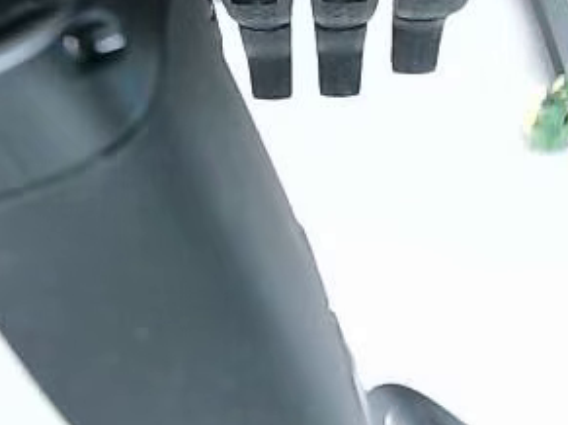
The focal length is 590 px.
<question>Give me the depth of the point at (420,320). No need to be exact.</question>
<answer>0.59 meters</answer>
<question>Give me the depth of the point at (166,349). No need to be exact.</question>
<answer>0.07 meters</answer>
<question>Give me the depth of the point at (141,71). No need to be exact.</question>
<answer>0.06 meters</answer>
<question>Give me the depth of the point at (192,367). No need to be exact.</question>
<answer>0.07 meters</answer>
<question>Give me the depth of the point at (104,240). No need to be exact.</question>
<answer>0.06 meters</answer>
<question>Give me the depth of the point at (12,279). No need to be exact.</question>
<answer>0.06 meters</answer>
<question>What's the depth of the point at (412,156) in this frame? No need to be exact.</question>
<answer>0.64 meters</answer>
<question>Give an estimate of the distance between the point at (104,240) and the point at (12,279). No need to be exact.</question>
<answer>0.01 meters</answer>
